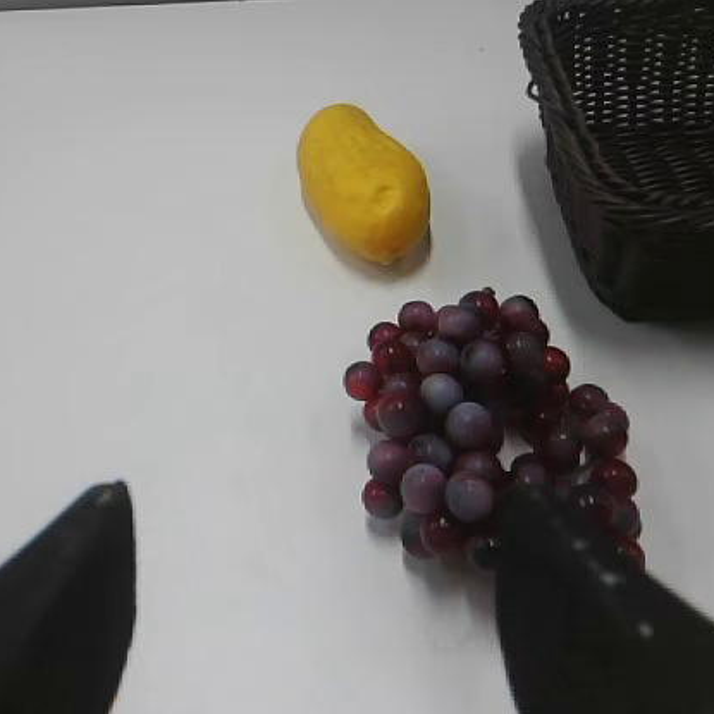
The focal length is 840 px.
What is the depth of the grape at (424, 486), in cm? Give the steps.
True size ≈ 1.8 cm
Edges: (424, 465), (424, 513)
Apparent size = 513 - 465 = 48 px
Distance from the camera = focal length * true size / apparent size = 840 * 1.8 / 48 = 31.5 cm
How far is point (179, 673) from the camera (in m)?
0.329
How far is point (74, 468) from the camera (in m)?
0.392
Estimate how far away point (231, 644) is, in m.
0.335
